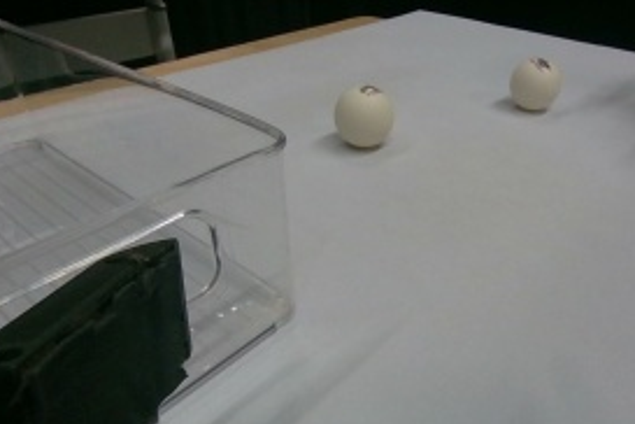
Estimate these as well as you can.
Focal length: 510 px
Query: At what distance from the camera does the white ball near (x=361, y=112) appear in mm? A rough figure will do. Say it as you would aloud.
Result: three hundred twenty-four millimetres
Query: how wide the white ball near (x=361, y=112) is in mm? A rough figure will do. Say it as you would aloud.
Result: thirty-six millimetres
